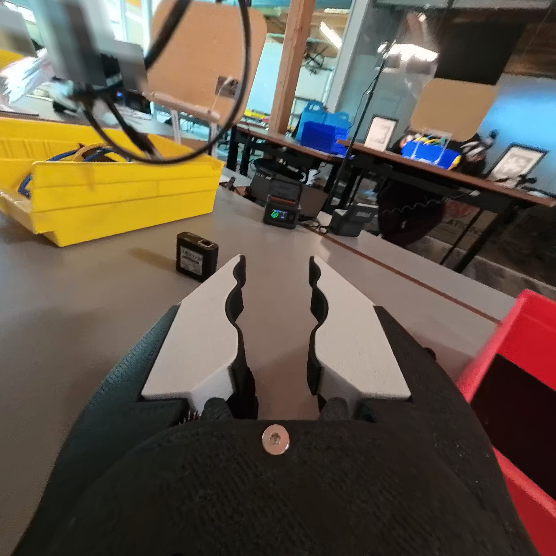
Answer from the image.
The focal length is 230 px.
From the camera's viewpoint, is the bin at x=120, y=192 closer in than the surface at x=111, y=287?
No
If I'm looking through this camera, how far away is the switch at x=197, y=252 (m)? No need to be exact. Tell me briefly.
Somewhere near 0.28 metres.
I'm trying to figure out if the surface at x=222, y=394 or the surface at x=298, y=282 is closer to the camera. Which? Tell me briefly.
The surface at x=222, y=394, it seems.
